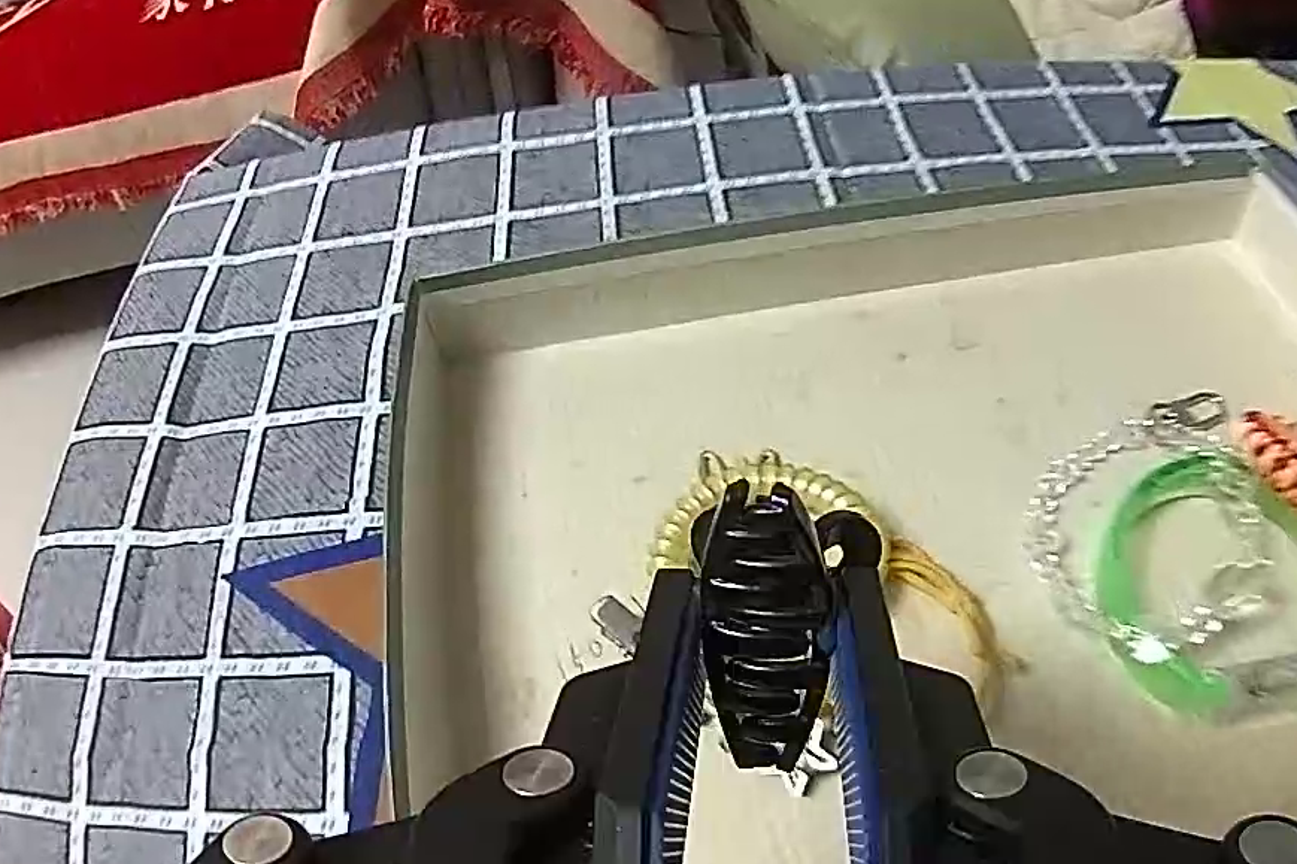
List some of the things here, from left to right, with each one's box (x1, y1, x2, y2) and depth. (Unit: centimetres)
- yellow coiled hair tie: [651, 451, 1025, 716], 21.9 cm
- clear beaded bracelet: [1025, 392, 1279, 664], 21.4 cm

